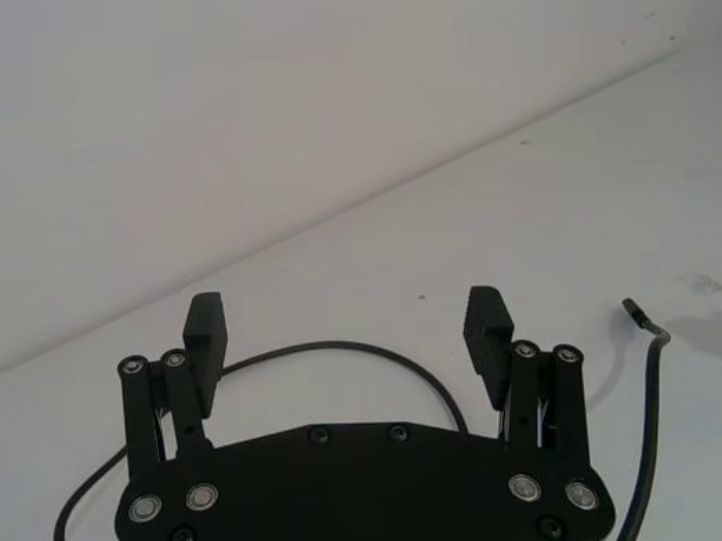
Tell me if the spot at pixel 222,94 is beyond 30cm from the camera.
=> yes
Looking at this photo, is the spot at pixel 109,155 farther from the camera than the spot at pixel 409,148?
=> no
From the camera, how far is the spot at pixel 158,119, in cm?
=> 43.7cm
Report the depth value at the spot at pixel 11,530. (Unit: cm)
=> 33.8cm
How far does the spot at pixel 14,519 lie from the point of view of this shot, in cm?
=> 34.3cm
